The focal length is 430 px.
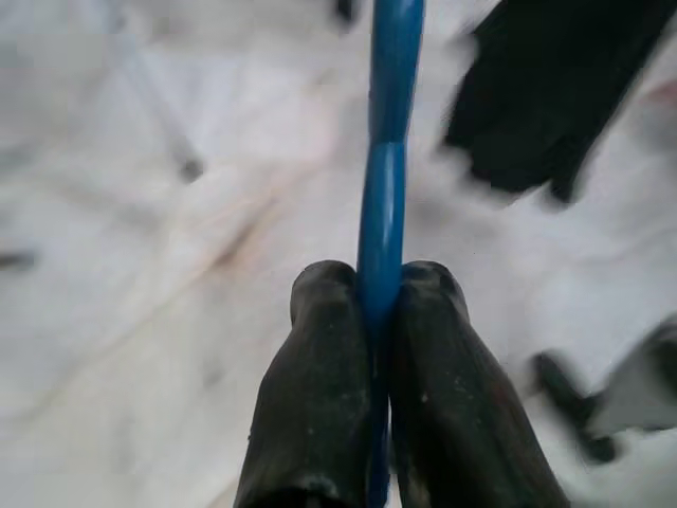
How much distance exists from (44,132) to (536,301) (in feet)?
3.404

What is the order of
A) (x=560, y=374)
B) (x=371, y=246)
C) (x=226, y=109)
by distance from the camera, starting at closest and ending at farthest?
1. (x=371, y=246)
2. (x=560, y=374)
3. (x=226, y=109)

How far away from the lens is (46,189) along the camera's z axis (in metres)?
0.816

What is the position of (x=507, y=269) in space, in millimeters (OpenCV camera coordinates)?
(321, 17, 817)

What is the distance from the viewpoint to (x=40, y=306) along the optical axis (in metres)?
0.774

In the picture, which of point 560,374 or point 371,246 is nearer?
point 371,246

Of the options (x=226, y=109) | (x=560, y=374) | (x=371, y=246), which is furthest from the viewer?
(x=226, y=109)

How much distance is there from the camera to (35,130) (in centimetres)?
84.6

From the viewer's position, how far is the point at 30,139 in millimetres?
841

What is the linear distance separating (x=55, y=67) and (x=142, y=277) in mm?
523

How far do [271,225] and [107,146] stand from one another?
37.9cm

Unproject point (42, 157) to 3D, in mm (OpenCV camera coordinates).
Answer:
(-599, -208, 832)

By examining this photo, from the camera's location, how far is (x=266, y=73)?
901mm

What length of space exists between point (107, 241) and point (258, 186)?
305 mm

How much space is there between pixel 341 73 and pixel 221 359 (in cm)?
63.8

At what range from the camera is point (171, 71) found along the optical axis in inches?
35.33

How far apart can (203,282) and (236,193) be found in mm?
184

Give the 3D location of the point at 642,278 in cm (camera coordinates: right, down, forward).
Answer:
(59.8, 3.5, 83.2)

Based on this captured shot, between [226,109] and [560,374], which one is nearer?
[560,374]

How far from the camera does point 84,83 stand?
2.887ft

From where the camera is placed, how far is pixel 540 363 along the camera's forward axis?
0.774m

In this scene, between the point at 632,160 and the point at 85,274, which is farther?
the point at 632,160

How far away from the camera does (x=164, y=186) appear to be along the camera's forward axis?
2.700 feet
